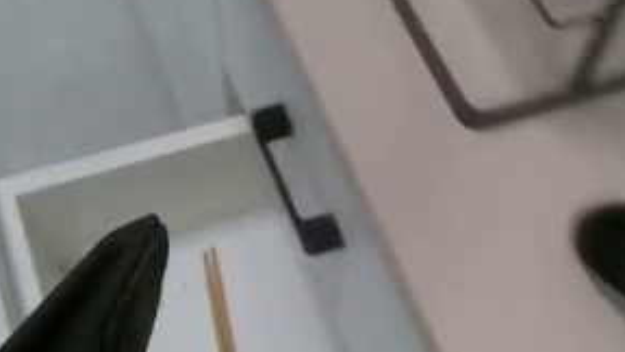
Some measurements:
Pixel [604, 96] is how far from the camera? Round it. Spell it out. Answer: thirty-one centimetres
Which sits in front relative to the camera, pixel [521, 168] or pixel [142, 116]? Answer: pixel [521, 168]
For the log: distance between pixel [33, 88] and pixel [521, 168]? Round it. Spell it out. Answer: one hundred eleven centimetres
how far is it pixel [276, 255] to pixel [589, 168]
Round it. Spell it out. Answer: forty-six centimetres
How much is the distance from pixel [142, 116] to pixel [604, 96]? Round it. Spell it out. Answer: ninety-nine centimetres
